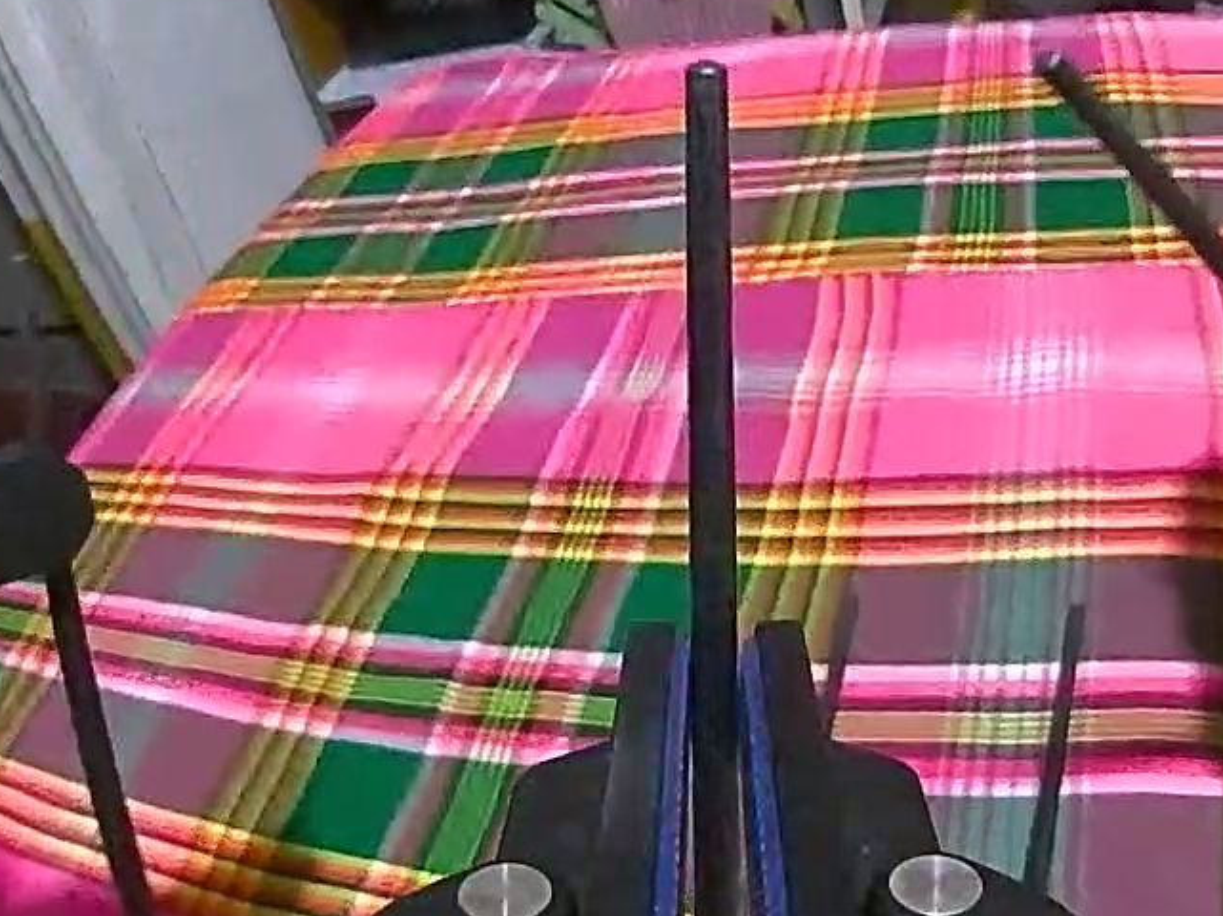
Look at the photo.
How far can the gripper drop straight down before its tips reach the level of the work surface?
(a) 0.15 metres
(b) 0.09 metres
(a)
